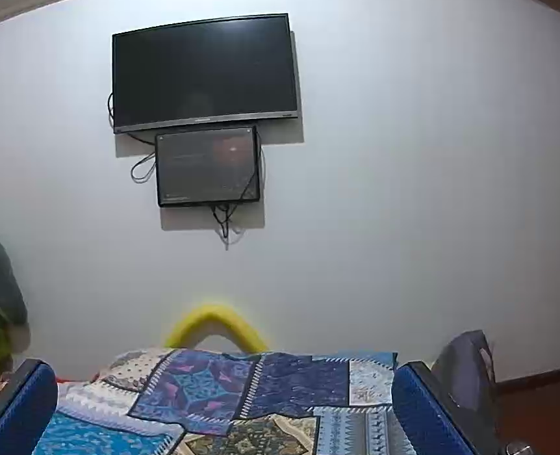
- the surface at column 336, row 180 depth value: 1.57 metres
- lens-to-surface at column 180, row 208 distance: 1.57 metres
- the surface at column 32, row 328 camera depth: 1.58 metres
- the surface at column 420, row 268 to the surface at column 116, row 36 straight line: 1.58 metres
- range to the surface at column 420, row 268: 1.60 metres
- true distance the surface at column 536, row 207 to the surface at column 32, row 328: 2.42 metres
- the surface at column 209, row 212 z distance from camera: 1.57 metres
